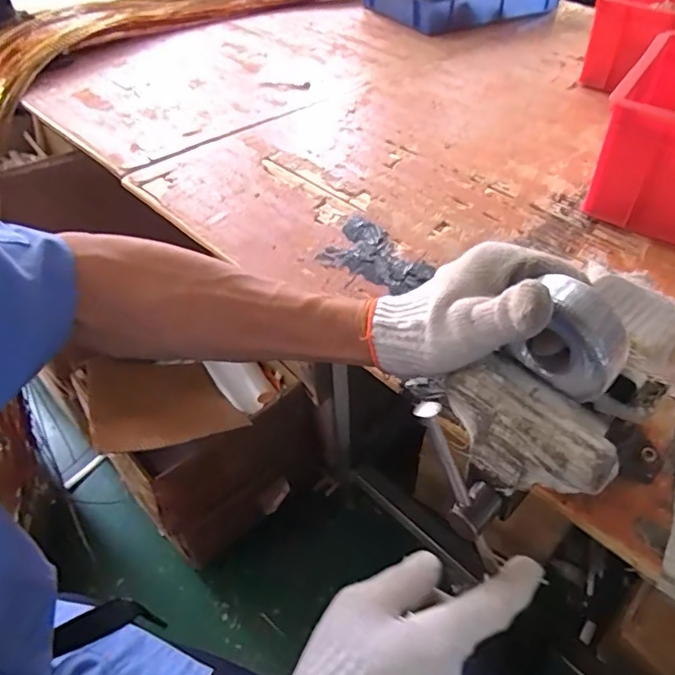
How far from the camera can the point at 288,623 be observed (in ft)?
3.53

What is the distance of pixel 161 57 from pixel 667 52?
870mm

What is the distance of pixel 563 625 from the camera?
2.881ft

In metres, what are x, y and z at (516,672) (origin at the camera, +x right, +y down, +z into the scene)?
(0.300, 0.556, 0.898)

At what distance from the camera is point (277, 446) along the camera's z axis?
3.650ft

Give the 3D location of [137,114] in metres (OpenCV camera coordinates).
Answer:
(-0.302, -0.342, 0.861)

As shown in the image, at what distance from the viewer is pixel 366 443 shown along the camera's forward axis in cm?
111.0

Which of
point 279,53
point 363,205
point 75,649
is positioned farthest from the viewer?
point 279,53

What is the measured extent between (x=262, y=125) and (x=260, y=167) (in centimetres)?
12.5

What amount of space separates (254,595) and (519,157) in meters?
0.94

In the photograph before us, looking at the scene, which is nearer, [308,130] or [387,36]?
[308,130]

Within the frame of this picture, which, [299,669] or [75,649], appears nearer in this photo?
[299,669]

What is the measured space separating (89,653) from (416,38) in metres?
1.18

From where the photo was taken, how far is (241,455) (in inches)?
41.74

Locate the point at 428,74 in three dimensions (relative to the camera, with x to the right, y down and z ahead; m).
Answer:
(0.167, -0.478, 0.966)

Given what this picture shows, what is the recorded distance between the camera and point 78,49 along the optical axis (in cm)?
103.7

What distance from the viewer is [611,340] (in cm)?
28.6

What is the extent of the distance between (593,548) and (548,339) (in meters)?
0.97

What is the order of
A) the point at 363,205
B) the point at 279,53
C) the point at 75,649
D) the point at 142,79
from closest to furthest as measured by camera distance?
1. the point at 75,649
2. the point at 363,205
3. the point at 142,79
4. the point at 279,53

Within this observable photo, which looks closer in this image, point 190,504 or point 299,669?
point 299,669

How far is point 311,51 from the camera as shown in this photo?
1.06 meters

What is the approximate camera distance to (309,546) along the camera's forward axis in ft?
3.82

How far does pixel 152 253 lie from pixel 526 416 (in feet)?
0.89
